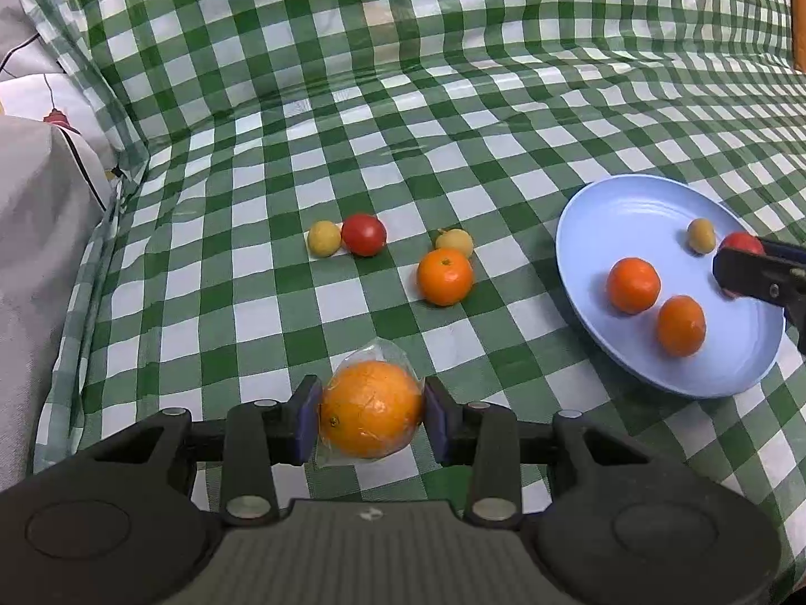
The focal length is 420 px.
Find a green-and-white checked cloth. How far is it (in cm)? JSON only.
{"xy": [280, 70], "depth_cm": 44.9}
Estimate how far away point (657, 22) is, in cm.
46.3
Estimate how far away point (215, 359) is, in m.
0.271
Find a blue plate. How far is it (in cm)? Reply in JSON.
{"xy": [617, 217], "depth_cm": 29.6}
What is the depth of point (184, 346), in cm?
28.0
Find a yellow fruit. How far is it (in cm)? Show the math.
Pixel: (324, 237)
Edges: (324, 220), (324, 256)
Apparent span = 256 - 220 = 36 px
Actual span ≈ 2.8 cm
Distance from the camera = focal length × actual span / apparent span = 420 × 2.8 / 36 = 32.7 cm
